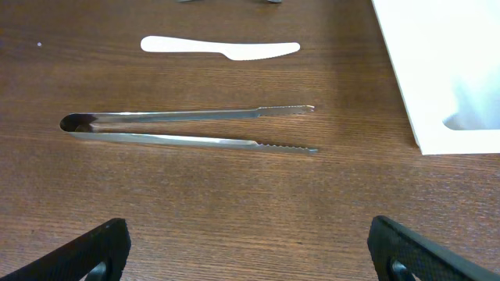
To get my fingers lined up with the pale plastic knife near (157, 44), which way and how far do I move sideways in centimeters? Round it. Format: JSON Count left as positive. Answer: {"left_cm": 11}
How far ahead along the tool axis is the pale plastic knife near (157, 44) from the TCP in centimeters? Round it. Format: JSON Answer: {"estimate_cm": 23}
What up/down adjustment of the end effector, in its own frame, centers it on the pale plastic knife near (157, 44) in centimeters? Round it. Format: JSON Positive means up. Answer: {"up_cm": 5}
